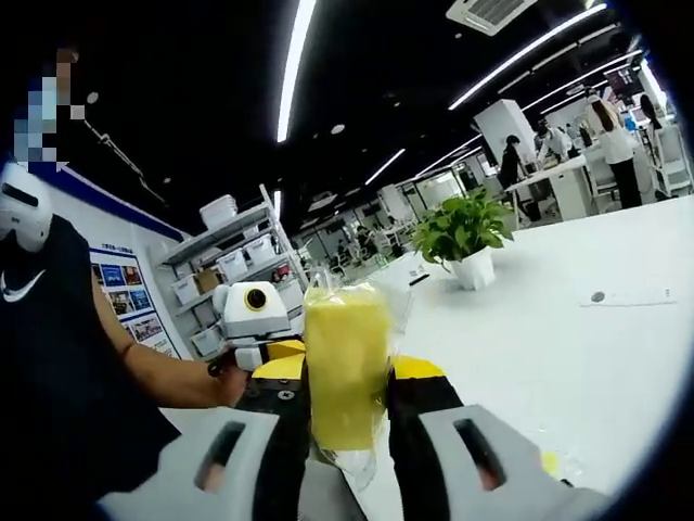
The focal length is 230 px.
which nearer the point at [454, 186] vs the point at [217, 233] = The point at [217, 233].
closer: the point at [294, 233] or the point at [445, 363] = The point at [445, 363].
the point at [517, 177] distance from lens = 276 cm.
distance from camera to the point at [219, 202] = 218 cm.
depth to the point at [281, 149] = 315 cm.
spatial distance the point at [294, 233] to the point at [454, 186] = 410 cm.
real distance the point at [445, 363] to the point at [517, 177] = 372 cm.
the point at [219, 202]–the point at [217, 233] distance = 36 cm.
